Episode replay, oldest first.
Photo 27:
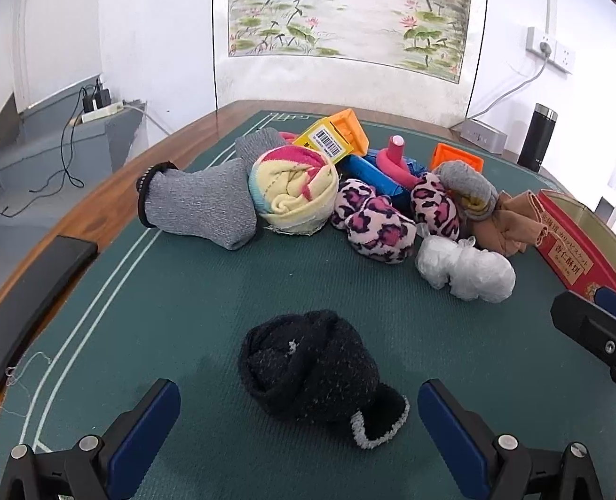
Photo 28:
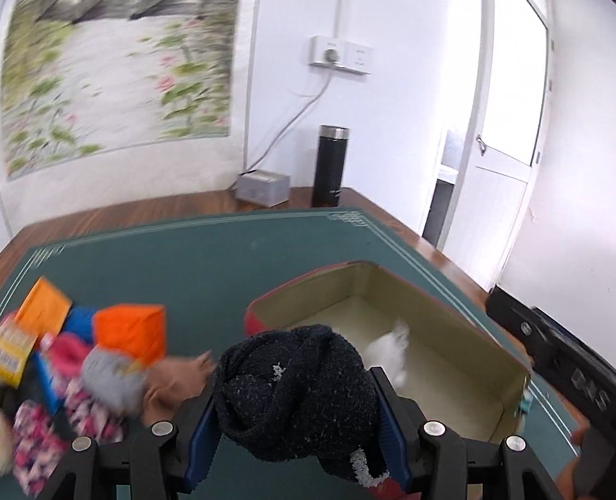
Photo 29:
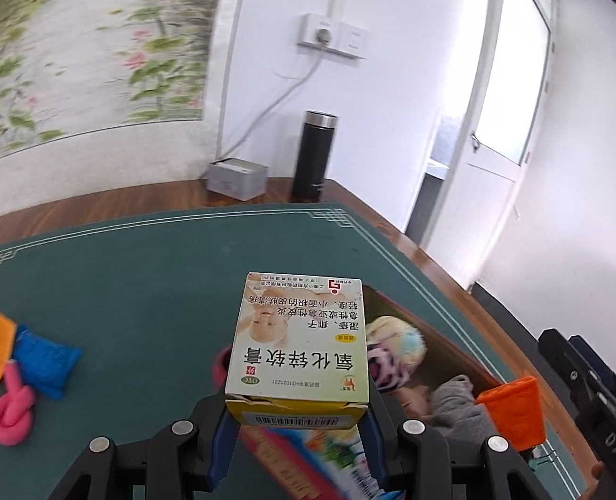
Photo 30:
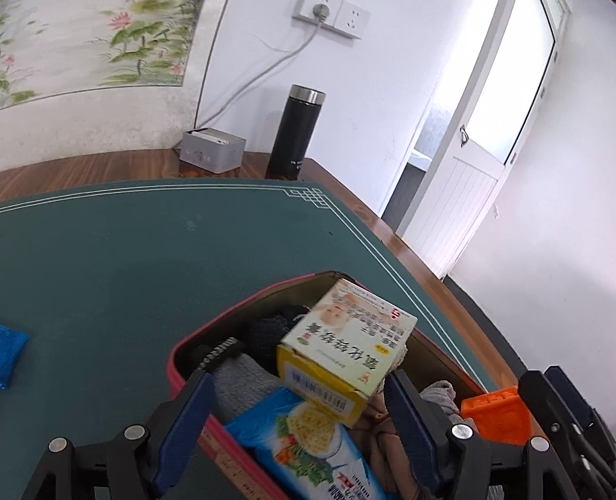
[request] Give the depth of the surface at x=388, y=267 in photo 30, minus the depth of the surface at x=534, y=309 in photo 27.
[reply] 222 mm.
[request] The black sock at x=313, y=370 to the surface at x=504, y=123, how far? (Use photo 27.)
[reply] Roughly 935 mm.
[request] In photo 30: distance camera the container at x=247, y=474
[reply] Roughly 112 mm.
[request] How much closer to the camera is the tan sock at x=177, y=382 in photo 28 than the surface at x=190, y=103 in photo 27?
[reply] 619 mm.
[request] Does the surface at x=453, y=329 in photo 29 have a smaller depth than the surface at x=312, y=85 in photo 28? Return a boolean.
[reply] True
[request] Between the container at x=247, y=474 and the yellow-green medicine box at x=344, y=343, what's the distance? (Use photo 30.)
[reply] Roughly 87 mm.
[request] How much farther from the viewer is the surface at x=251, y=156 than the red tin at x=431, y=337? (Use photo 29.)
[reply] Roughly 430 mm.
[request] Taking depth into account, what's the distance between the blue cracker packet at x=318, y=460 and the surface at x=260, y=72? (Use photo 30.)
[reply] Roughly 685 mm.
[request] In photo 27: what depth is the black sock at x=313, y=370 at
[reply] Roughly 103 mm.
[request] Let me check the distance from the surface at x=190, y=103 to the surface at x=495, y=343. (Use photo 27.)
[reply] Roughly 972 mm.
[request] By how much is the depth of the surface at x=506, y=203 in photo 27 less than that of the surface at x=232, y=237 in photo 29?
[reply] 215 mm.
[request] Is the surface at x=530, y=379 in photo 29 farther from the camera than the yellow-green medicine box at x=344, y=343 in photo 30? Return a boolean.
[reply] True
